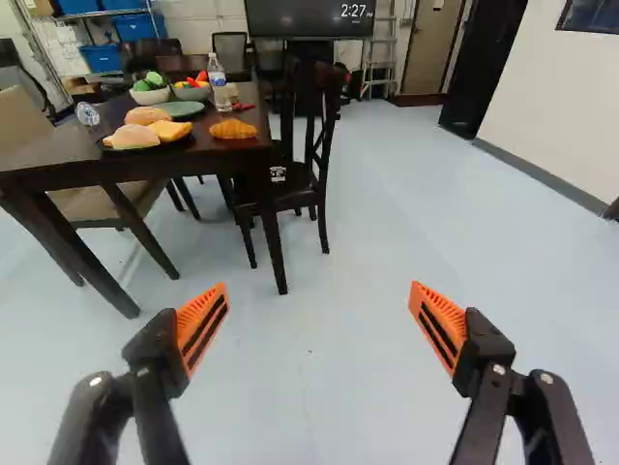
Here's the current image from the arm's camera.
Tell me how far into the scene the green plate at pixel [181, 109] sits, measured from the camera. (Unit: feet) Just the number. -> 3.0
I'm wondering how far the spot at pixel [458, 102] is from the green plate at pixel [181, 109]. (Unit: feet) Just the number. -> 10.2
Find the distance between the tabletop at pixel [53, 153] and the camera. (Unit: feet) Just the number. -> 2.0
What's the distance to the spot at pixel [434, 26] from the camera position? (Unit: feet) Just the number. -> 12.7
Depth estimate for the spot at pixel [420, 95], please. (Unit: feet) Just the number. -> 14.4
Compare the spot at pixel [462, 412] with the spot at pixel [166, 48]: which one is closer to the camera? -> spot at pixel [462, 412]
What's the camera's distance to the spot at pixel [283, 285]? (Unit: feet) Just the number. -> 3.5
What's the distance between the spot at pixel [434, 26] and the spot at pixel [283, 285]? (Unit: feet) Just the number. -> 17.1
